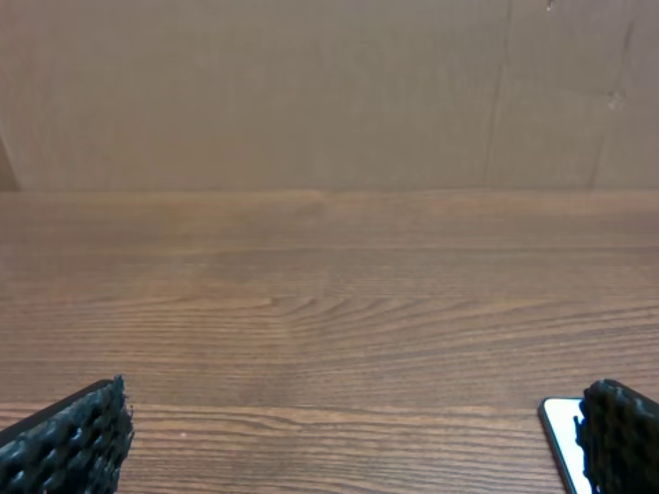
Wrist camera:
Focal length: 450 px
Need depth of the spot at (214, 390) from the camera.
A: 8.5 inches B: 12.4 inches

B

Need depth of the spot at (533, 142) from the camera.
A: 5.6 inches B: 11.3 inches C: 2.8 inches D: 22.5 inches

D

Need depth of the spot at (221, 236) from the camera.
A: 36.5 inches B: 20.1 inches C: 66.0 inches

B

Need depth of the spot at (363, 133) from the camera.
A: 23.0 inches B: 44.5 inches

A

